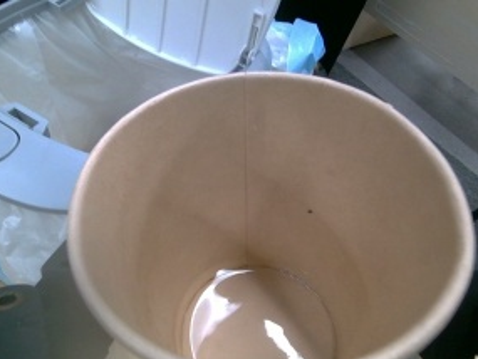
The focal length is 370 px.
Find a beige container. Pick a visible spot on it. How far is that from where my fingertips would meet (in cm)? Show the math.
Where the fingertips would meet: at (244, 222), depth ≈ 11.2 cm
Beige container: at (267, 175), depth ≈ 11.8 cm
Ahead = object depth - fingertip depth = 11.8 - 11.2 = 0.6 cm
Right of the fingertips ≈ 0.8 cm
Down from the fingertips ≈ -1.5 cm
Distance = sqrt(ahead^2 + right^2 + down^2) = sqrt(0.6^2 + 0.8^2 + (-1.5)^2) = 1.8 cm
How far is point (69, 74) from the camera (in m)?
0.311
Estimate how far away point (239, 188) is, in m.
0.123
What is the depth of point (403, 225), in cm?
8.2
